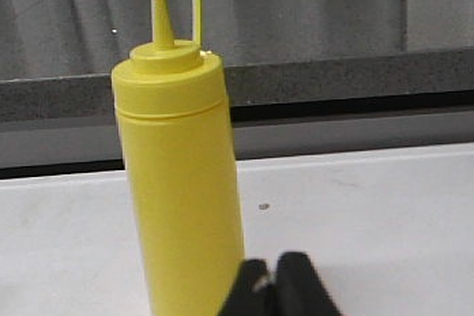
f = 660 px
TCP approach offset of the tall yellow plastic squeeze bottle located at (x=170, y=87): 0.22 metres
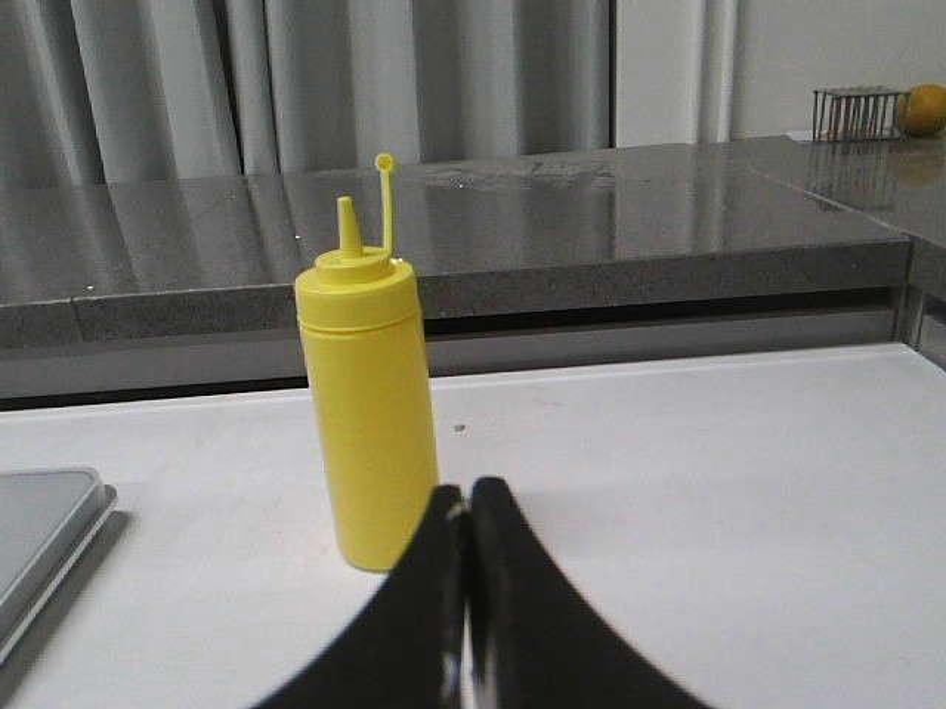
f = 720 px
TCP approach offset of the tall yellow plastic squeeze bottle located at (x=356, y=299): 0.22 metres
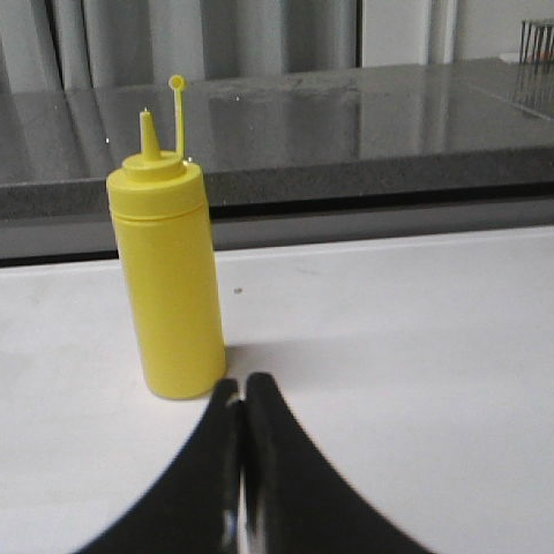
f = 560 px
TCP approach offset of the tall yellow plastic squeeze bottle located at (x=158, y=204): 0.22 metres
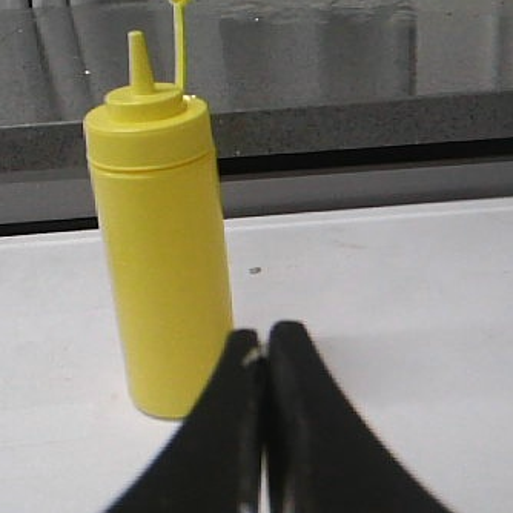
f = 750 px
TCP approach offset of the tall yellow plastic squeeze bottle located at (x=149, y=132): 0.22 metres
